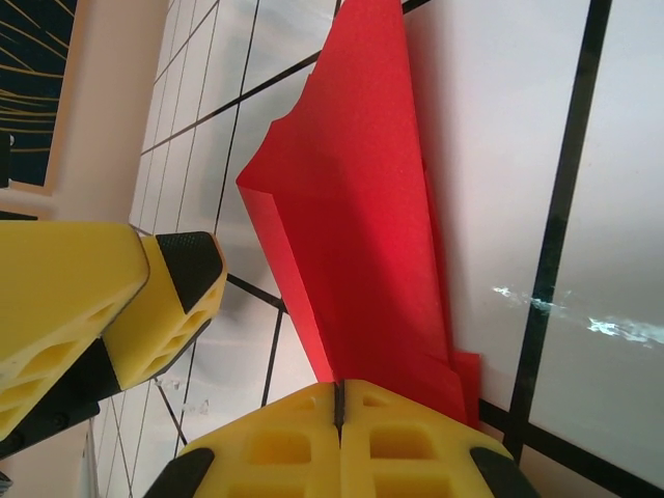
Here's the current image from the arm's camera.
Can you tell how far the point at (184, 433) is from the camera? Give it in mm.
Roughly 238mm.
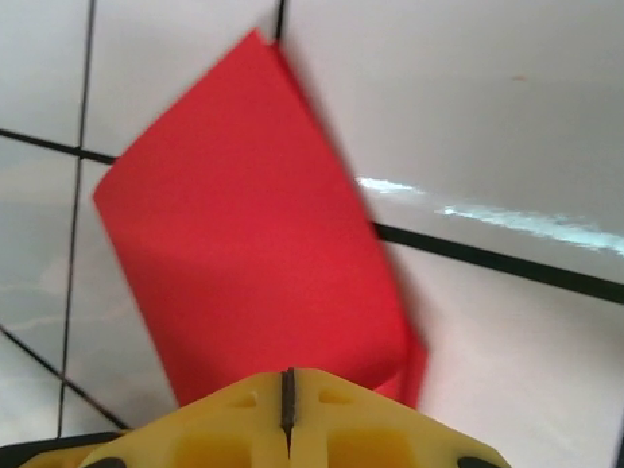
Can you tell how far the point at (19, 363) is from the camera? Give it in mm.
Roughly 256mm.
